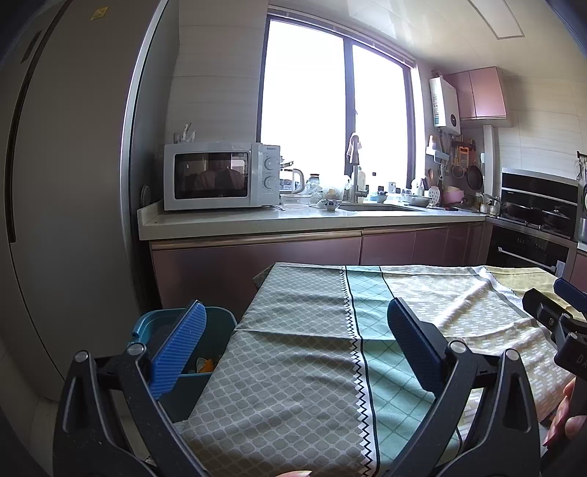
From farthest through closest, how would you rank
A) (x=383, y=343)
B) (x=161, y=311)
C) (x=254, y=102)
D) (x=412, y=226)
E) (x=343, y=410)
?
1. (x=254, y=102)
2. (x=412, y=226)
3. (x=161, y=311)
4. (x=383, y=343)
5. (x=343, y=410)

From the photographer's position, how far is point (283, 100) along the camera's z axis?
127.6 cm

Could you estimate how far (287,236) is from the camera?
0.716m

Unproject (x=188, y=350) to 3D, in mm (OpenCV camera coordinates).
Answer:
(-49, 51, 85)

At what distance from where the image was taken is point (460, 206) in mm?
1661

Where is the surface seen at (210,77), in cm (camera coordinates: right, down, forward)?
(-47.0, -87.5, 95.0)

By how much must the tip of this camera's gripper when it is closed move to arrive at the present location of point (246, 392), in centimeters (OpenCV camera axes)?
(-5.0, 12.3, 5.5)

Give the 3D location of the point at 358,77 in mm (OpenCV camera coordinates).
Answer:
(505, -1280, 1436)

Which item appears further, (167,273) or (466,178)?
(466,178)

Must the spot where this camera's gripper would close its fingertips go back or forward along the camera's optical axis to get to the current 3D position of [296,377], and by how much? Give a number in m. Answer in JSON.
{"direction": "forward", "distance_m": 0.081}

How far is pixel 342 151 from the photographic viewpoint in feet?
4.975

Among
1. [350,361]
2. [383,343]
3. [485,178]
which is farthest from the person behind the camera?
[485,178]

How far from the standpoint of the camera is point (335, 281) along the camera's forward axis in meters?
0.462

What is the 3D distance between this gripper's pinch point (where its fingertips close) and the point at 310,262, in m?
0.642

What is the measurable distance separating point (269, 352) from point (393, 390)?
0.154m

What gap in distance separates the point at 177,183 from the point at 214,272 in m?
0.369

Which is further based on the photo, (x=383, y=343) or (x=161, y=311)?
(x=161, y=311)

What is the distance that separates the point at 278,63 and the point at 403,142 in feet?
4.186

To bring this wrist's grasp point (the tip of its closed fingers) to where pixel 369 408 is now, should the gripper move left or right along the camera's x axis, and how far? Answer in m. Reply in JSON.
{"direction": "right", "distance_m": 0.072}

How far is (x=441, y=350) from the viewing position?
6.2 cm

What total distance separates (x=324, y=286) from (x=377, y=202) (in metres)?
1.218

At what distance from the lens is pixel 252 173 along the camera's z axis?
802mm

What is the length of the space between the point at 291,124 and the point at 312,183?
42.5cm

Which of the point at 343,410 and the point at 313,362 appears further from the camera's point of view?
the point at 313,362

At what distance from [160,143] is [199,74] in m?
0.464

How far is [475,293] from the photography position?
1.174 feet

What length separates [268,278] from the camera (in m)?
0.462
